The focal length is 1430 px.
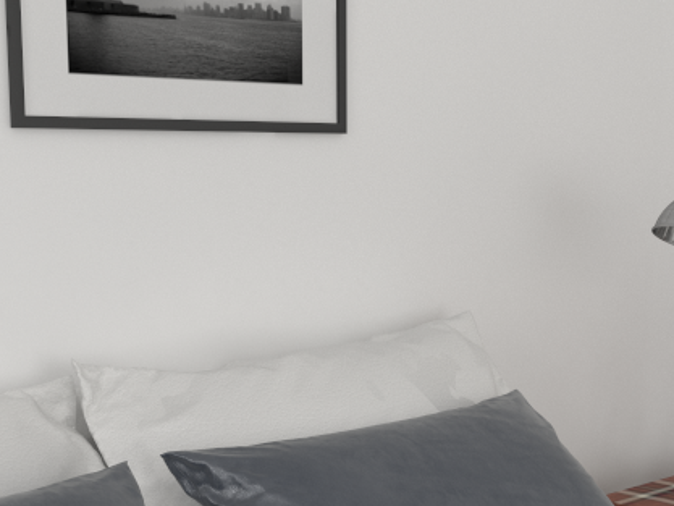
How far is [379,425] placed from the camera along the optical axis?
7.93ft

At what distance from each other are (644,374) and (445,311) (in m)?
0.78

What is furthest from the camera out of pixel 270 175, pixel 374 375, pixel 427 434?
pixel 270 175

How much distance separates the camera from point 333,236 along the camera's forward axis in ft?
9.43

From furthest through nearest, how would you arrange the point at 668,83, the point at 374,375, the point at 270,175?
the point at 668,83 → the point at 270,175 → the point at 374,375

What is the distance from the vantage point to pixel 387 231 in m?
2.97

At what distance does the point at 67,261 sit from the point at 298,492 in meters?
0.61

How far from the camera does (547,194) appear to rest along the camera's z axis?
3314mm

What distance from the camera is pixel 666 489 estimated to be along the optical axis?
3.25 meters

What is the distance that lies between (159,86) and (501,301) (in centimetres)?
102

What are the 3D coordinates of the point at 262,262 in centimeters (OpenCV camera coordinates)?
(-14, 2, 276)

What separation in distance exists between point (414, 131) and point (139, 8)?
2.30ft

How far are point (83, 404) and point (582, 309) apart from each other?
4.84ft

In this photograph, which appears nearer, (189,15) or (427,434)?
(427,434)

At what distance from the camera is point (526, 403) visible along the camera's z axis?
269 cm

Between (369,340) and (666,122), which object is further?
(666,122)

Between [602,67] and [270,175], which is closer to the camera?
[270,175]

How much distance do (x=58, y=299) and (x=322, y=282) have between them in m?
0.59

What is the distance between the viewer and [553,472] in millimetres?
2462

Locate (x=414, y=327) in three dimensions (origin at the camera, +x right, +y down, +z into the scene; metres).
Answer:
(0.16, 0.16, 3.04)

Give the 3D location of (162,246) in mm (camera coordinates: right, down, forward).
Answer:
(-308, -9, 2601)

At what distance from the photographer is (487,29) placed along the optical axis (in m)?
3.14

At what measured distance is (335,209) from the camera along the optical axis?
2874 millimetres
